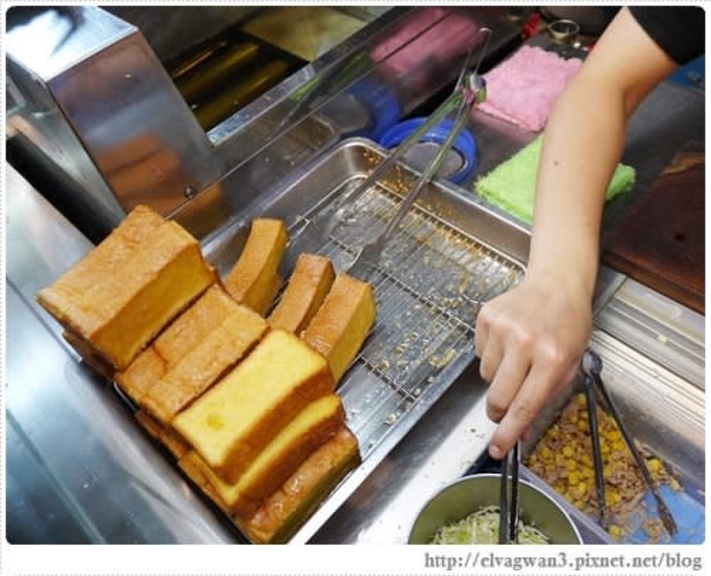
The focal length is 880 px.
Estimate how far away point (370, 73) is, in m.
1.095
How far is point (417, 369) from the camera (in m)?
0.891
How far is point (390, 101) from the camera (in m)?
1.159
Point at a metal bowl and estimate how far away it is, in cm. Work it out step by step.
Position in the image: (487, 497)
Edges: (424, 507), (569, 516)
Apparent span = sqrt((569 - 424)^2 + (516 - 507)^2) = 145 px
Actual span ≈ 12.6 cm
Distance = focal length * actual span / apparent span = 880 * 12.6 / 145 = 76.5 cm
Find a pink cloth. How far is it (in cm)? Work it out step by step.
Position in the image: (528, 86)
Edges: (487, 113), (579, 59)
Apparent span = sqrt((579 - 487)^2 + (113 - 59)^2) = 107 px
Actual span ≈ 13.8 cm
Distance = focal length * actual span / apparent span = 880 * 13.8 / 107 = 113.5 cm
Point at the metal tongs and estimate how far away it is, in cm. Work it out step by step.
Position in the image: (454, 103)
Edges: (343, 270), (488, 29)
Apparent span = sqrt((488 - 343)^2 + (270 - 29)^2) = 281 px
Actual span ≈ 33.5 cm
Distance = focal length * actual span / apparent span = 880 * 33.5 / 281 = 104.9 cm
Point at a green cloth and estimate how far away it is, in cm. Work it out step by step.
Position in the image: (524, 182)
Edges: (477, 185), (634, 175)
Apparent span = sqrt((634 - 477)^2 + (185 - 175)^2) = 157 px
Actual span ≈ 18.0 cm
Distance = focal length * actual span / apparent span = 880 * 18.0 / 157 = 100.9 cm
